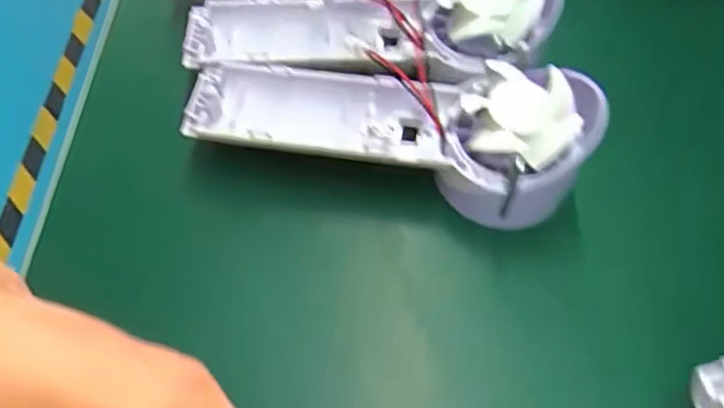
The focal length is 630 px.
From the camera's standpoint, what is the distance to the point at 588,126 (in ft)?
0.833

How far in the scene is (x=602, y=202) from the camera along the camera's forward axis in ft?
2.404

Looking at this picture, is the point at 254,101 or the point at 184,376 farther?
the point at 254,101

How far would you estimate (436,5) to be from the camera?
308 millimetres

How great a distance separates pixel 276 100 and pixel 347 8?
6.1 centimetres

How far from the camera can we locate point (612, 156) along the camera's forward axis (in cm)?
67.8

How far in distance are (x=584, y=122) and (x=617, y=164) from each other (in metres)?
0.471

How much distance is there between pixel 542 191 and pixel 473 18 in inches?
3.70

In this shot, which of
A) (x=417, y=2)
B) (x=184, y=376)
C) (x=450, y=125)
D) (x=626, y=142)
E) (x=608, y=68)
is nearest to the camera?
(x=184, y=376)

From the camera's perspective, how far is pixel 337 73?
0.957ft

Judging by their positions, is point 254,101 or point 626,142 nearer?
point 254,101

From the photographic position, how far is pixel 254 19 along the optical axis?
1.064 feet

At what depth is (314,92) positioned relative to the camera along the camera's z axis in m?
0.295

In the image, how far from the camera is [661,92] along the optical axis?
589 mm

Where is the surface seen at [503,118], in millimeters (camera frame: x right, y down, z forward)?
(58, -35, 259)

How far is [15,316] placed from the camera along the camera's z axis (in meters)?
0.198

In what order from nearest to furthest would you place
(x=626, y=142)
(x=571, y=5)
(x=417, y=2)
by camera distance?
(x=417, y=2), (x=571, y=5), (x=626, y=142)

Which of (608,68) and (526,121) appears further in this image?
(608,68)

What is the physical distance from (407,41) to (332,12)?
4.1 centimetres

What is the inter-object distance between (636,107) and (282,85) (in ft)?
1.446

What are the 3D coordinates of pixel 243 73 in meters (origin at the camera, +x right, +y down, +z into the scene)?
(-0.056, -0.061, 0.295)

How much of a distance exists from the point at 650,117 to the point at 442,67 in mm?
409

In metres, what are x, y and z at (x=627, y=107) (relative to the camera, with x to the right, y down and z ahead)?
(0.259, -0.095, 0.615)
